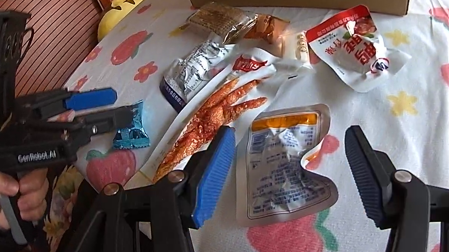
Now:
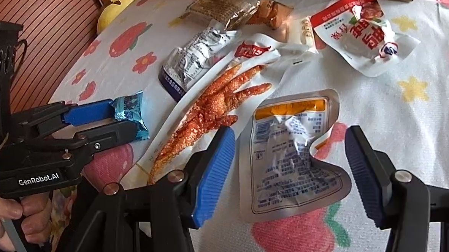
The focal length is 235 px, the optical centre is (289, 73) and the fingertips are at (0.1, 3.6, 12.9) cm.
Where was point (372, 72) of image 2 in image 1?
[363, 88]
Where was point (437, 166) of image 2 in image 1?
[422, 177]
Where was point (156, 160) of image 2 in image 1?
[158, 168]
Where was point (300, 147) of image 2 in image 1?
[292, 159]
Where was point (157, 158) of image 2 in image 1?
[160, 166]
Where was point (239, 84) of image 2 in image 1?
[236, 98]
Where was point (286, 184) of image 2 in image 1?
[279, 192]
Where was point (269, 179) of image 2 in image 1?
[263, 187]
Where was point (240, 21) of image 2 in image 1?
[238, 34]
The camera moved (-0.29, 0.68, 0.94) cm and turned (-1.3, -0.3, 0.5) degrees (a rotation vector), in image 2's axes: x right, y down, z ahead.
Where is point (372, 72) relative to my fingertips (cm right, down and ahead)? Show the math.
Same point in image 1: (363, 88)
Lens distortion: small
With the camera's turn undone = (363, 88) rotated by (1.3, 0.3, -0.5) degrees = (364, 82)
Shift in y = 82 - 72 = 10 px
Pixels from centre = 82 - 73 = 9 px
Depth = (focal length * move down - pixels from centre * move ahead) / shift = (235 * 0.68 - 9 * 0.94) / 10 = (159.8 - 8.46) / 10 = 151.34 / 10 = 15.1 cm
Right of the camera: about 5.6 cm
Down from the camera: about 0.0 cm
From the fingertips = (right, down, depth) - fingertips = (5.6, 0.0, 15.1) - (0.1, 3.6, 12.9) = (5.5, -3.6, 2.2) cm
Is that point where the fingertips would close? no
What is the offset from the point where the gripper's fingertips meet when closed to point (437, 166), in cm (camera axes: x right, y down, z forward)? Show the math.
Same point in image 1: (422, 177)
Lens distortion: too large to triangulate
Depth: about 11.0 cm
Right of the camera: about 8.7 cm
Down from the camera: about 5.5 cm
From the fingertips = (right, down, depth) - fingertips = (8.7, 5.5, 11.0) - (0.1, 3.6, 12.9) = (8.6, 1.9, -1.9) cm
Is that point where the fingertips would close? no
